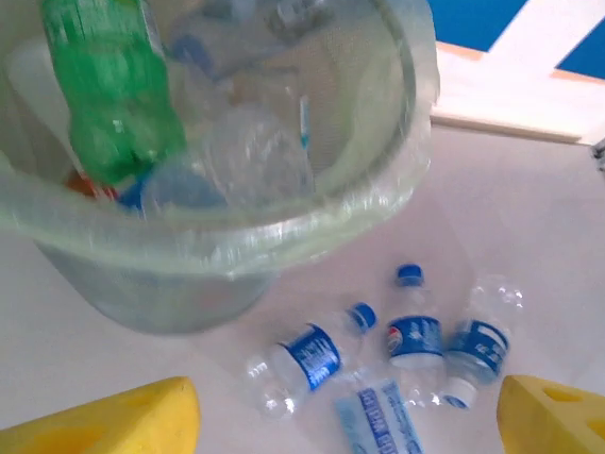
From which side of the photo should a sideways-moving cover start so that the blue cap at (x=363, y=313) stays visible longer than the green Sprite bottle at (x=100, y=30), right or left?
left

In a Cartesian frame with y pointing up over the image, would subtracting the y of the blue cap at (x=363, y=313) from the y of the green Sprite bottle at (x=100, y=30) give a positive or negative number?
positive

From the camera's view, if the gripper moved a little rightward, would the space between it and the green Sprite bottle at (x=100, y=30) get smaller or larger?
larger

